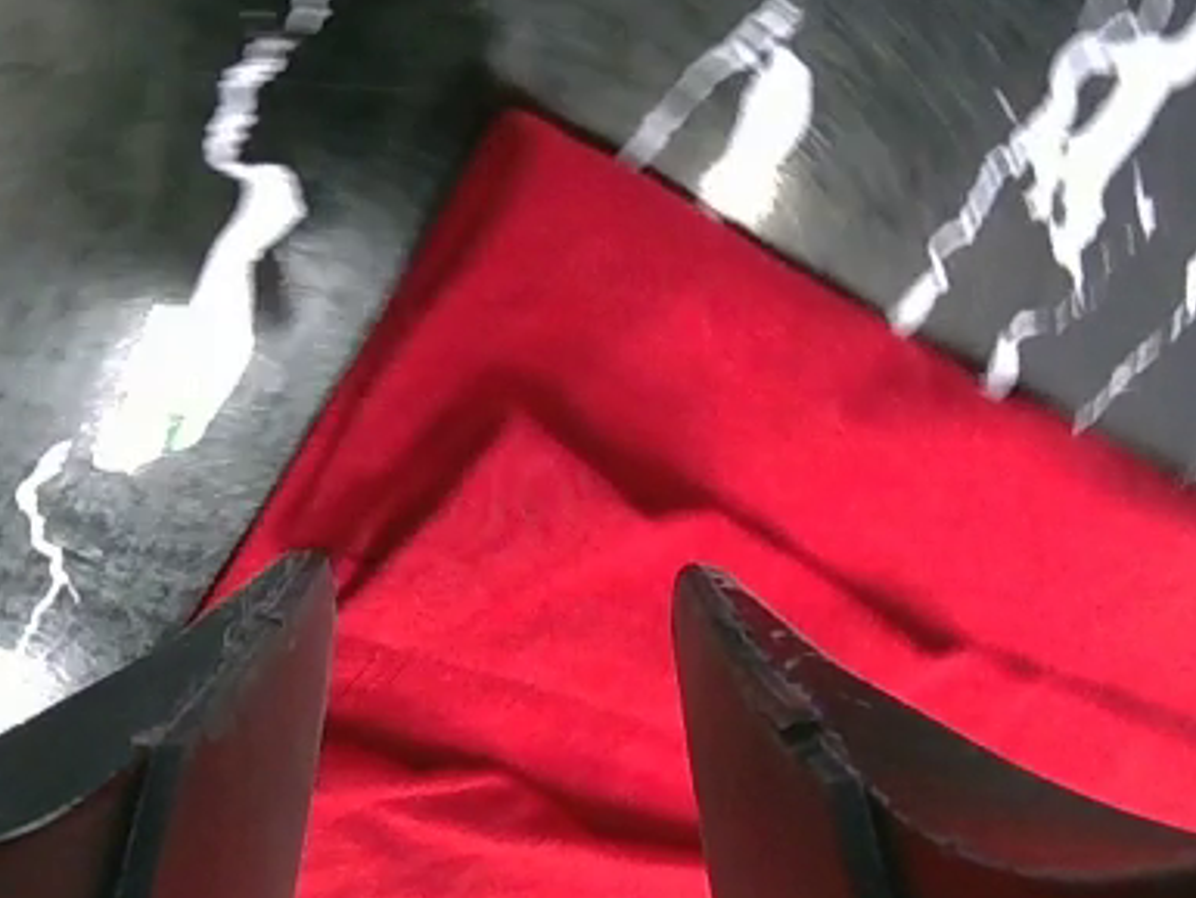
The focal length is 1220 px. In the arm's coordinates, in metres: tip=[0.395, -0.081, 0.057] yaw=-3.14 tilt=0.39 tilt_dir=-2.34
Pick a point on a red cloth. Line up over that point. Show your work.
Red cloth: at (598, 393)
Spot straight below the gripper: (427, 410)
Offset right in the picture ≈ 0.027 m
Offset up in the picture ≈ 0.000 m
Picture right, in the arm's axes = (cos(yaw), sin(yaw)) = (cos(-3.14), sin(-3.14)) = (-1.000, -0.002)
Picture up, in the arm's axes = (-sin(yaw), cos(yaw)) = (0.002, -1.000)
Move = offset right · picture right + offset up · picture up = 0.027 · (-1.000, -0.002) + 0.000 · (0.002, -1.000) = (-0.027, 0.000) m
Target = tip + move = (0.395, -0.081) + (-0.027, 0.000) = (0.368, -0.081) m
Distance to move = √((-0.027)² + 0.000²) = 0.027 m
Lined up to begin with (within 0.02 m)? 0.027 ≥ 0.02, so no
